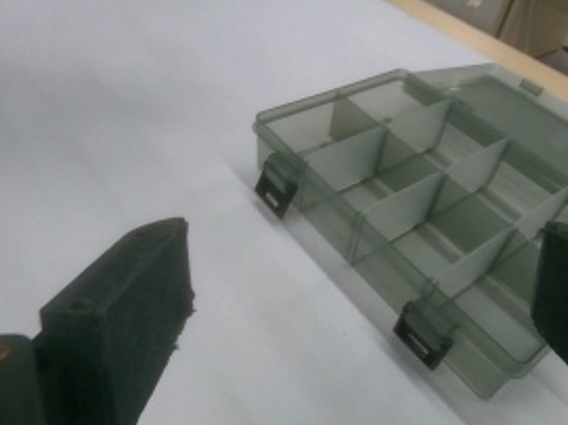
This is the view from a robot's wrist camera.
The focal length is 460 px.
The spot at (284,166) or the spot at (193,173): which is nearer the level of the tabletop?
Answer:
the spot at (193,173)
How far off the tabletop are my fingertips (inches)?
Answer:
4.6 inches
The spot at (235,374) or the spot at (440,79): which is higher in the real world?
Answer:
the spot at (440,79)
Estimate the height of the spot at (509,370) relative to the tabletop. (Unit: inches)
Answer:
1.5 inches
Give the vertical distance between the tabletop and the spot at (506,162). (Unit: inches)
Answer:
1.1 inches
